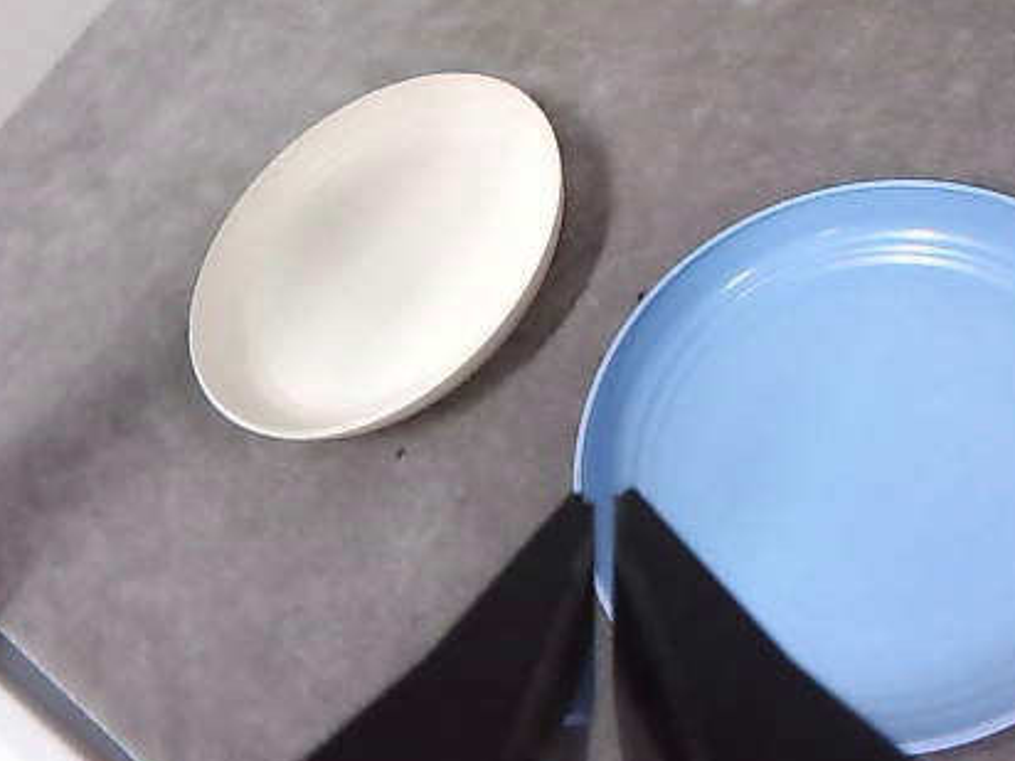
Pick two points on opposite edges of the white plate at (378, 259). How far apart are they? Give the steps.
Physical span ≈ 19.6 cm
Edge pixels: (224, 414), (534, 104)
Span in pixels = √((534 − 224)² + (414 − 104)²) = 438 px
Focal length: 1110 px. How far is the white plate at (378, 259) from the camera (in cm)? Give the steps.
Distance from the camera = focal length × physical span ÷ span in pixels = 1110 × 19.6 ÷ 438 = 49.7 cm
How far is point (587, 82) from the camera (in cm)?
54.9
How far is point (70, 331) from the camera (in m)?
0.62
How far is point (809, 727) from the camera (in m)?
0.08
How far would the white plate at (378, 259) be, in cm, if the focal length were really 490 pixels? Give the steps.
Distance from the camera = focal length × physical span ÷ span in pixels = 490 × 19.6 ÷ 438 = 21.9 cm
